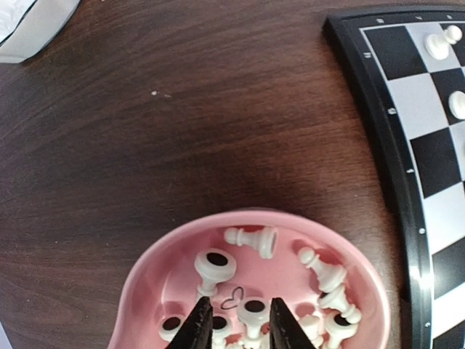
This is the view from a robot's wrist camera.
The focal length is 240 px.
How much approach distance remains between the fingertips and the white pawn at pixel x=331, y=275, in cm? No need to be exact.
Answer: around 1 centimeter
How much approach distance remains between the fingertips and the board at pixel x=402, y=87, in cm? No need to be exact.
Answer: around 5 centimeters
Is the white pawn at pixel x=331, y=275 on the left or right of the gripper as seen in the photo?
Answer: right
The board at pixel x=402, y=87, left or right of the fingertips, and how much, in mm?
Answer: right 84 millimeters
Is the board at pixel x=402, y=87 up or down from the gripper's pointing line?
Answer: up
